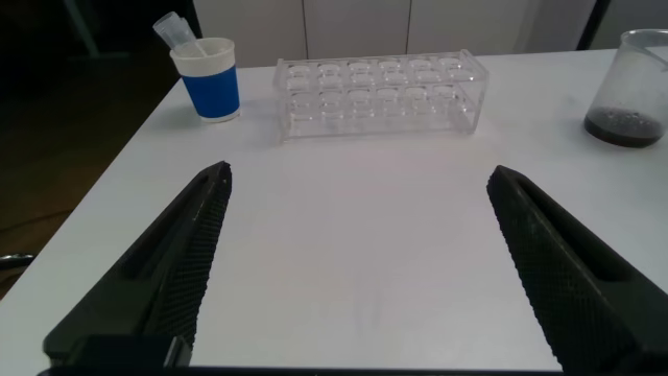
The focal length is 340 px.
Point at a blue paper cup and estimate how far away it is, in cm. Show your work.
Position in the image: (207, 72)
Edges: (198, 40), (229, 118)
Size in pixels = sqrt((229 - 198)**2 + (118 - 40)**2) = 84 px
Real size ~ 10.7 cm
Distance from the camera = focal length * real size / size in pixels = 340 * 10.7 / 84 = 43.3 cm
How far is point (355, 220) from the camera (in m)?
0.31
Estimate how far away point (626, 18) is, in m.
1.42
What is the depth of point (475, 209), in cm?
31.2
